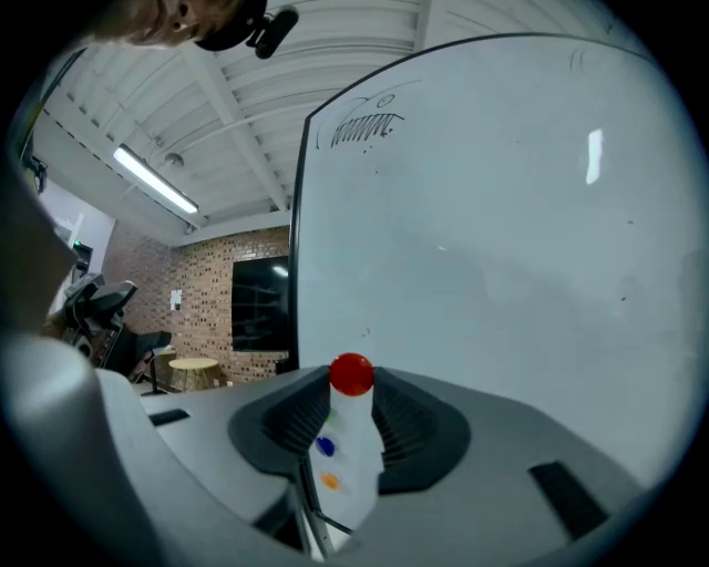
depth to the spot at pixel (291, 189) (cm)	206.5
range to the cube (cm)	can't see any cube
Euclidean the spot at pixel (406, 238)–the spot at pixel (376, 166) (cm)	10.7
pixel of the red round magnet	(351, 373)
